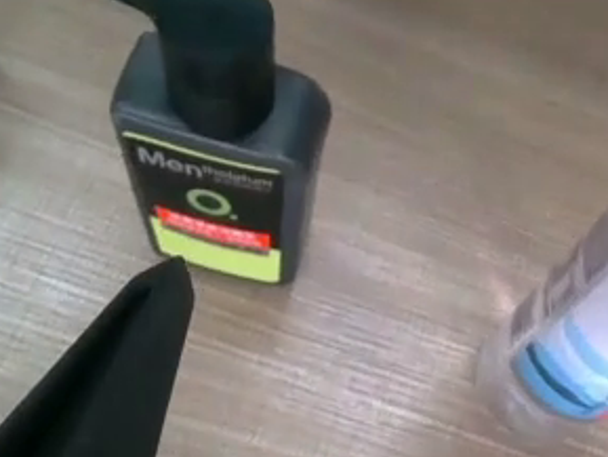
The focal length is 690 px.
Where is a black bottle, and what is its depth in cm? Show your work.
Location: (221, 116)
Edge pixels: (117, 129), (329, 111)
Apparent size = √((329 − 117)² + (129 − 111)²) = 213 px
Physical size ≈ 6.8 cm
Distance from the camera = focal length × physical size ÷ apparent size = 690 × 6.8 ÷ 213 = 22.0 cm
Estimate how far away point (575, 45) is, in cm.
39.7
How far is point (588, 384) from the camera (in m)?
0.233
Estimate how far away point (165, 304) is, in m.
0.108
